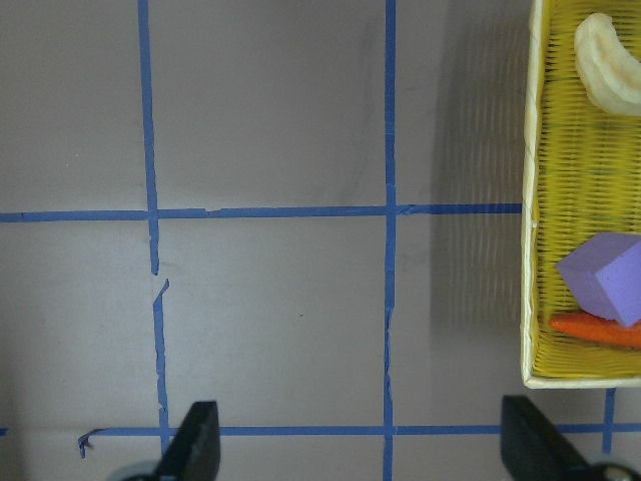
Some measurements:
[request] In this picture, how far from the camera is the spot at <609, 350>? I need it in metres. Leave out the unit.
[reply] 0.458
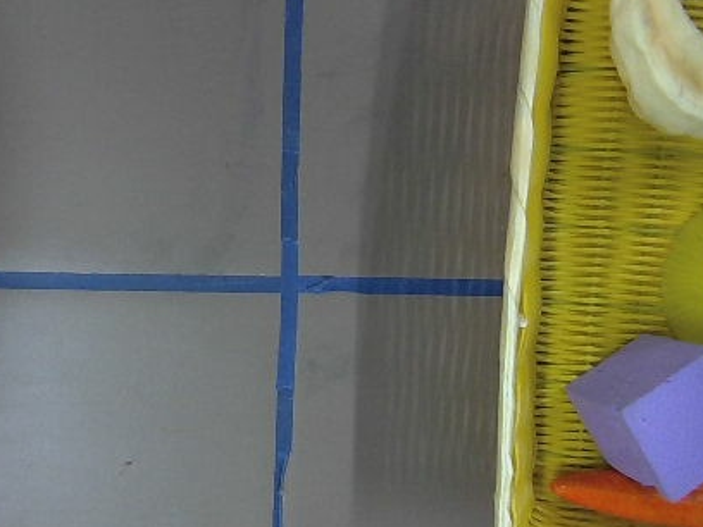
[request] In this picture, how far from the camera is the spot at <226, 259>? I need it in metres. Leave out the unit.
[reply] 0.458
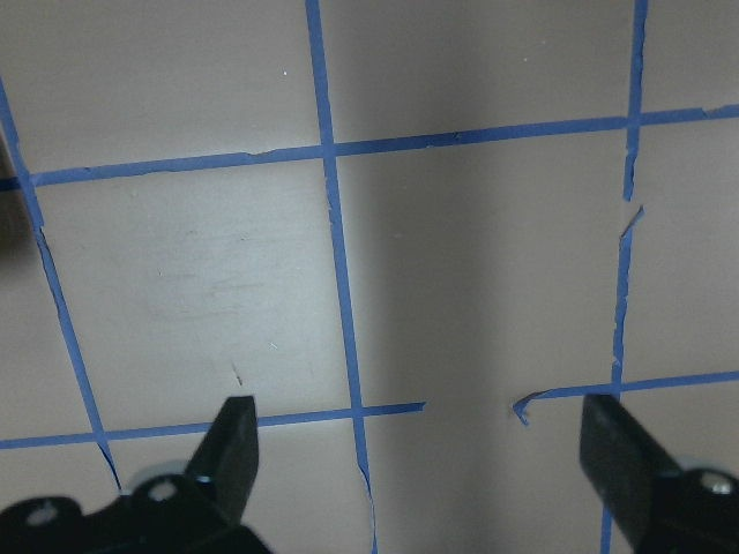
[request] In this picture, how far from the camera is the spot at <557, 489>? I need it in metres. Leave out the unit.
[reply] 0.528
